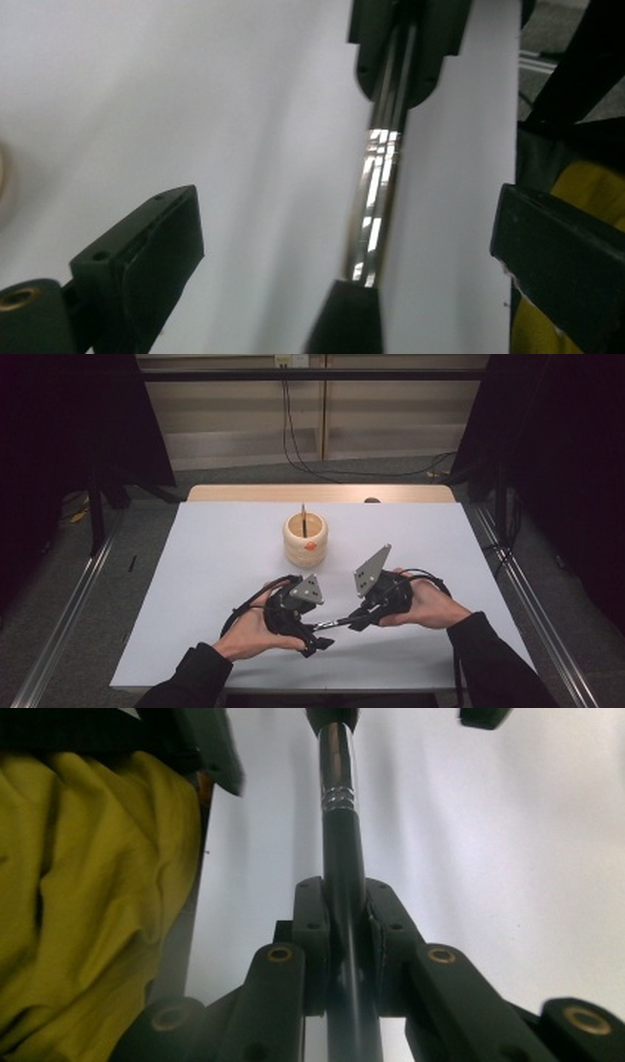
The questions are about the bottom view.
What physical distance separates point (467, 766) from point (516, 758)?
0.03 metres

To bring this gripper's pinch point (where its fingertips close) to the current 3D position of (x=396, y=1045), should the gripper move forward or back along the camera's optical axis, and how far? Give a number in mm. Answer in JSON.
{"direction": "forward", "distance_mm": 52}

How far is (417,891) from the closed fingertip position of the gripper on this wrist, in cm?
8.8

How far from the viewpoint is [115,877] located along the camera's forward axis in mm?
258

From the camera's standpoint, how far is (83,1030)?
9.52 inches

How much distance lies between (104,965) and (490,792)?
290 millimetres

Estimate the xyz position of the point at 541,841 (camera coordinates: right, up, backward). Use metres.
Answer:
(0.131, 0.024, -0.182)

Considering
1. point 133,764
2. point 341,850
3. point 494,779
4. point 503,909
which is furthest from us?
point 133,764

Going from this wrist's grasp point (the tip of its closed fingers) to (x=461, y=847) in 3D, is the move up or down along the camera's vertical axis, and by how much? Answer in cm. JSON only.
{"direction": "up", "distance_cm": 2.8}

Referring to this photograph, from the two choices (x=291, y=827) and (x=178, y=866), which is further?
(x=178, y=866)

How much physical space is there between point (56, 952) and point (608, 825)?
360 mm

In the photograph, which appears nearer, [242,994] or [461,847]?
[242,994]

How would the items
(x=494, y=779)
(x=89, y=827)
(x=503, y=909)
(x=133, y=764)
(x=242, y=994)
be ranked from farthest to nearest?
(x=133, y=764), (x=89, y=827), (x=494, y=779), (x=503, y=909), (x=242, y=994)

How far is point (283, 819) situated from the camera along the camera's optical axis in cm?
20.6

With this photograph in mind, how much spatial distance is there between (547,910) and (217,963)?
186 millimetres

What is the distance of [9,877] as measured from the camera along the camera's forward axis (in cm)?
22.1

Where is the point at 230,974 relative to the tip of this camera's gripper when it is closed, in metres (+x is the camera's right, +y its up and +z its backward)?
(-0.056, -0.045, -0.072)

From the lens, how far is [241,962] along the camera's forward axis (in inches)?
7.31

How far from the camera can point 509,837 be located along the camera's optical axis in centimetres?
18.5

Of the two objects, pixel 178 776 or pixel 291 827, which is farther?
pixel 178 776

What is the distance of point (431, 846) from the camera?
0.19 metres

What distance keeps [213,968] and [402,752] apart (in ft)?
0.59

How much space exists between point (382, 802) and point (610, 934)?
5.48 inches

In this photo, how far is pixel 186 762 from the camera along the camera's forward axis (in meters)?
0.39

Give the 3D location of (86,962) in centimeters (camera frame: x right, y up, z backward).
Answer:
(-16.6, -5.8, -23.4)

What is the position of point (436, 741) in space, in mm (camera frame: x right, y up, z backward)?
(81, 93, -207)

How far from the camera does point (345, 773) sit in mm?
118
